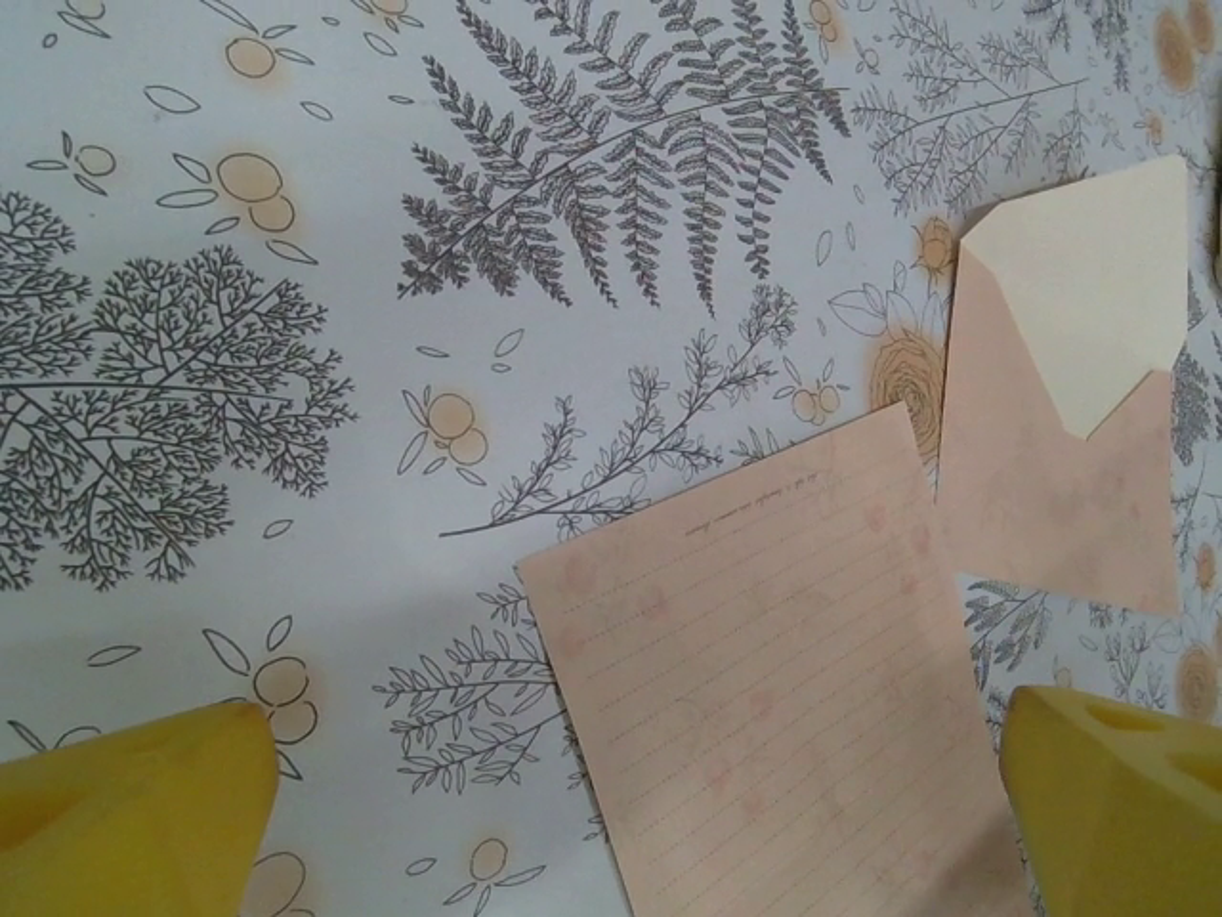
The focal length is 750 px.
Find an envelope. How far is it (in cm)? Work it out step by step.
Location: (1058, 478)
Endpoints: (1058, 592), (1067, 185)
Apparent size = √((1067 − 1058)² + (592 − 185)²) = 407 px
Real size ≈ 14.8 cm
Depth = focal length × real size ÷ apparent size = 750 × 14.8 ÷ 407 = 27.3 cm
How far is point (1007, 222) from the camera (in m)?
0.26
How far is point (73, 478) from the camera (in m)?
0.12
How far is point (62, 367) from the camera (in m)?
0.13
